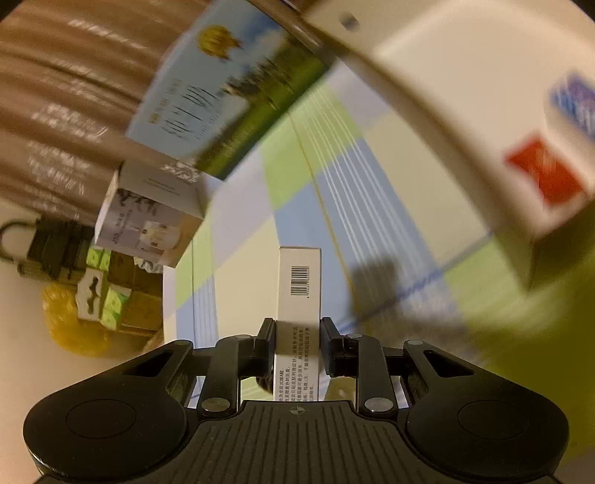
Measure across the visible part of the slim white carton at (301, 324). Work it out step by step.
Actual size ≈ 2.0 cm
Edge pixels: (277, 323), (319, 325)
Apparent size = √((319 - 277)² + (325 - 323)²) = 42 px
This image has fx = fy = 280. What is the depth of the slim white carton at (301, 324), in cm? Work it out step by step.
Depth = focal length · actual size / apparent size = 280 · 2.0 / 42 = 13.3 cm
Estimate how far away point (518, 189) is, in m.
0.152
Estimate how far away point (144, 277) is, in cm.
108.7
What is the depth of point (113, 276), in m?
0.972
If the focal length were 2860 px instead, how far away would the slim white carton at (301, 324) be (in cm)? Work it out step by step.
Depth = focal length · actual size / apparent size = 2860 · 2.0 / 42 = 136.2 cm
